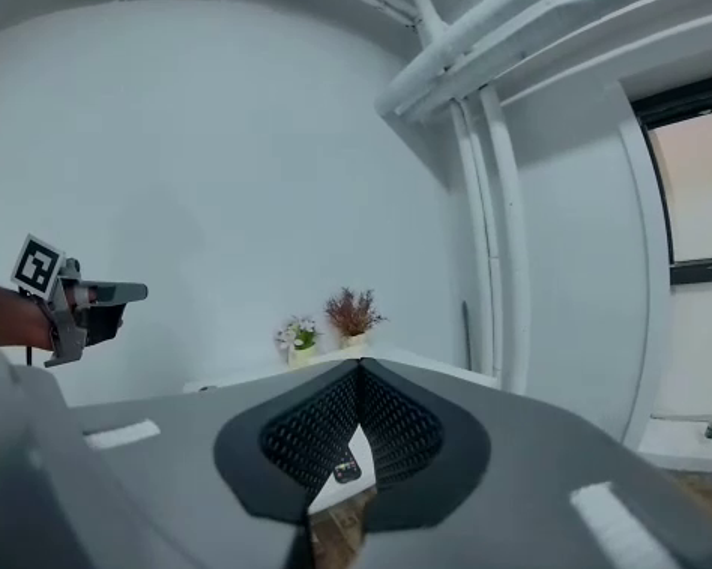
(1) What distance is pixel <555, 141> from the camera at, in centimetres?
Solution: 72.7 centimetres
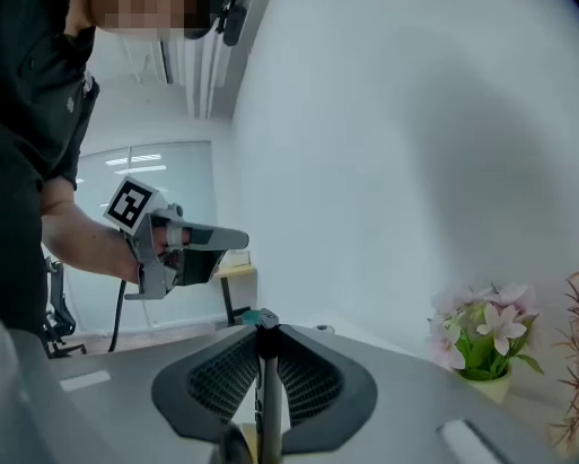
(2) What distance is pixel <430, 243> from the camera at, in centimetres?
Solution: 28.7 centimetres
